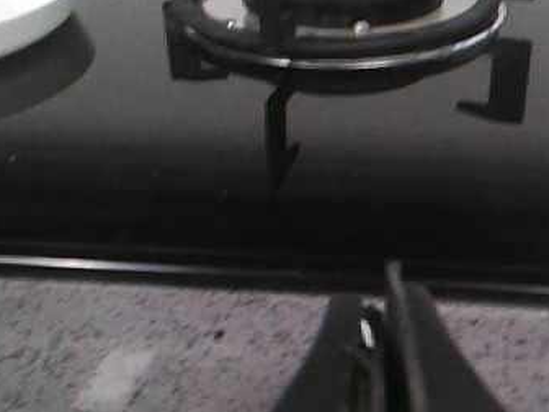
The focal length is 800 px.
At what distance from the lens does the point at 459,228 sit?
0.830ft

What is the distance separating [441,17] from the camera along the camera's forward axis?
39.0 centimetres

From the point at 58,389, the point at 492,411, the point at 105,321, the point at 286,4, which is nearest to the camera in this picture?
the point at 492,411

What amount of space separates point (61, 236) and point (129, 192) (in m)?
0.029

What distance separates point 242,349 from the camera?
0.222 m

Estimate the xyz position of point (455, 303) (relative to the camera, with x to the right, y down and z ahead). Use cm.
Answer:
(5.2, 2.8, 23.1)

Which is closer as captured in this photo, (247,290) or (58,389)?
(58,389)

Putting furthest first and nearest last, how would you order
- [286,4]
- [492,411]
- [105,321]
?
[286,4]
[105,321]
[492,411]

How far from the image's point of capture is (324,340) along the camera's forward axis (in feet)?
0.323

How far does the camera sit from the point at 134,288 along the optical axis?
24.8 centimetres

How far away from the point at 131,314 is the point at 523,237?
11.9 centimetres

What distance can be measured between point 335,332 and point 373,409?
0.58 inches

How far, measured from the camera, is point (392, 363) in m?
0.092

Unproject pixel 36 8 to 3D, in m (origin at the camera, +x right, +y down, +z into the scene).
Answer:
(-0.110, -0.092, 0.383)

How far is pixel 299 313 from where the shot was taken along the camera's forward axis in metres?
0.233

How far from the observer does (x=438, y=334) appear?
9.7 centimetres

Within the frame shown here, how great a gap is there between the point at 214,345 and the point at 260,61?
0.179 m

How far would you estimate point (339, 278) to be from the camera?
9.37 inches

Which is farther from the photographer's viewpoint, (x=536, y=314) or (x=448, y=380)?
(x=536, y=314)

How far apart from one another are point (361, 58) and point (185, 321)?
0.174 m

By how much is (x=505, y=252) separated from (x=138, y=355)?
11.0 centimetres

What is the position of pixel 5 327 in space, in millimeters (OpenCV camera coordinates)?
(-73, 33, 237)

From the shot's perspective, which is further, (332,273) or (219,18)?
(219,18)
